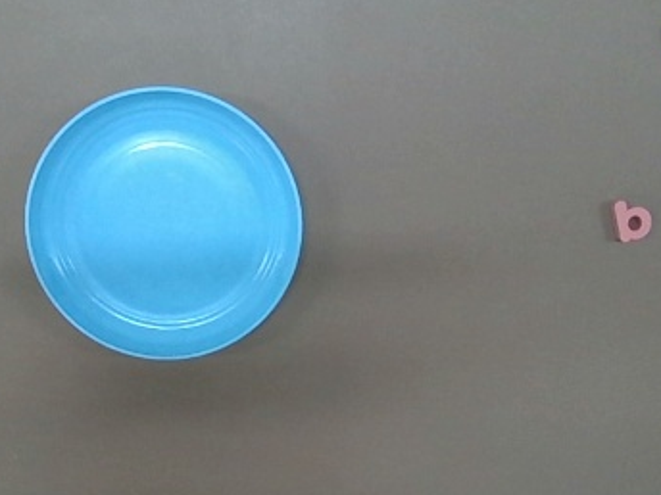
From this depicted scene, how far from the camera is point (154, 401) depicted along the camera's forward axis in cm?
56.4

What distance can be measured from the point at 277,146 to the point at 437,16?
14.4 cm

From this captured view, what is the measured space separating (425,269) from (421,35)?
0.558 feet

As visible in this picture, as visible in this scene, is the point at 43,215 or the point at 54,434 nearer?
the point at 43,215

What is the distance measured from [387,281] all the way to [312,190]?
90 millimetres

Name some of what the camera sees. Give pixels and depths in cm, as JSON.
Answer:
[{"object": "blue plate", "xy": [166, 221], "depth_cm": 53.5}]

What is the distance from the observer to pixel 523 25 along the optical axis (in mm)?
554

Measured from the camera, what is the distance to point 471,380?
1.961 feet

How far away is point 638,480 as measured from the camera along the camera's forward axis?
633 mm

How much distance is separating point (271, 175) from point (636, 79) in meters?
0.273

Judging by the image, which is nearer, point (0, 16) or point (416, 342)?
point (0, 16)

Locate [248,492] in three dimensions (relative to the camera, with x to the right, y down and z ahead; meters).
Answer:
(-0.066, 0.197, 0.589)

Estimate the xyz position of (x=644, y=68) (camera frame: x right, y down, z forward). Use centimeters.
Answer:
(22.3, -12.8, 57.2)

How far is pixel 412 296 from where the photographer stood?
1.898ft

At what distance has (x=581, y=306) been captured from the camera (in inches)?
23.58

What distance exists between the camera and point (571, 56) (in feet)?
1.847

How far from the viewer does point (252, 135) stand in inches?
20.55

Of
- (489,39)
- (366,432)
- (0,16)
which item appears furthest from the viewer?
(366,432)
